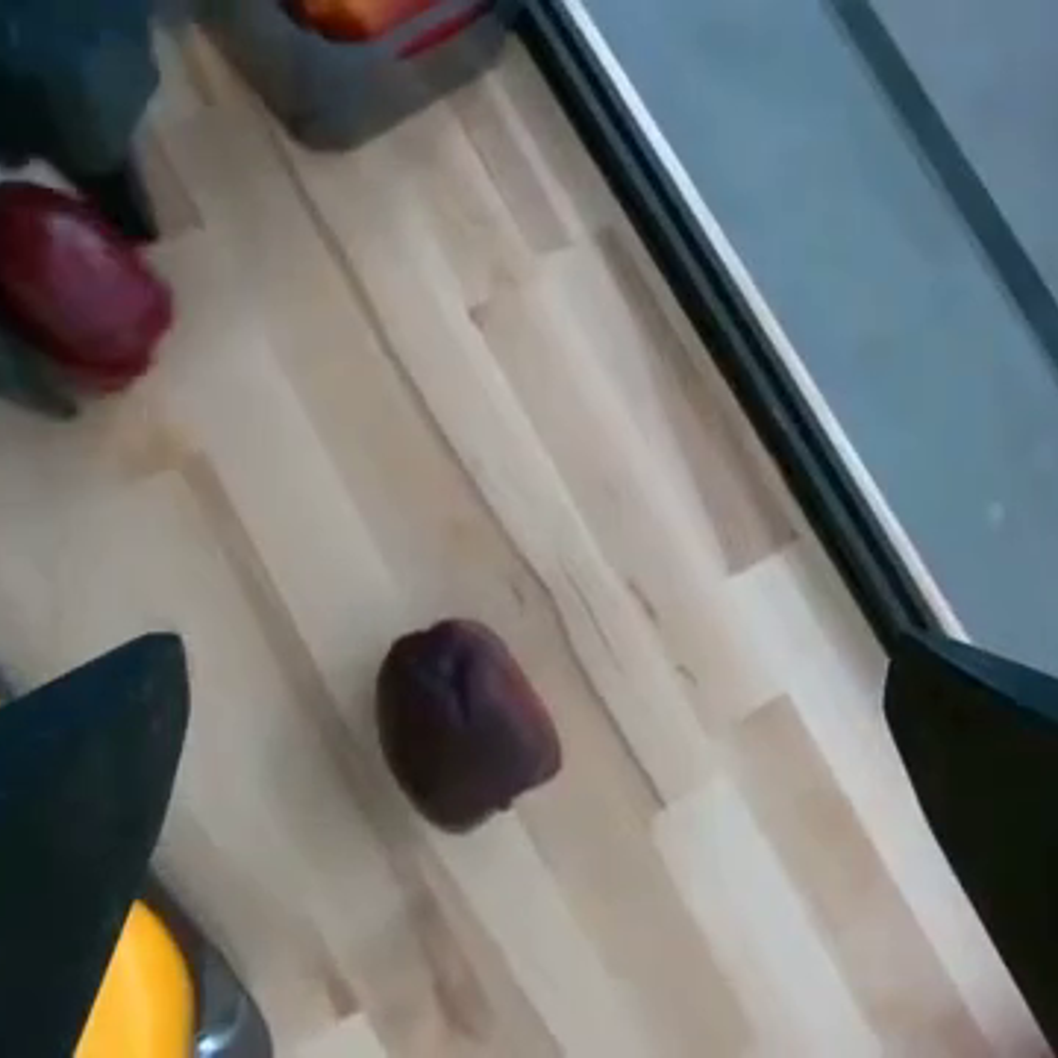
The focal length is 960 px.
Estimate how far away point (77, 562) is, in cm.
38.0
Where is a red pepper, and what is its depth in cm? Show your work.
Pixel: (54, 265)
Edge pixels: (18, 334), (107, 225)
Size in pixels = √((107 − 18)² + (334 − 225)²) = 141 px
Physical size ≈ 4.6 cm
Depth = focal length × physical size ÷ size in pixels = 960 × 4.6 ÷ 141 = 31.3 cm
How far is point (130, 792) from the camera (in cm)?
9.3
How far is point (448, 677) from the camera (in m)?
0.344
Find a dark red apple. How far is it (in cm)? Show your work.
Pixel: (465, 724)
Edge pixels: (401, 638), (511, 802)
Size in pixels = √((511 − 401)² + (802 − 638)²) = 197 px
Physical size ≈ 7.1 cm
Depth = focal length × physical size ÷ size in pixels = 960 × 7.1 ÷ 197 = 34.6 cm
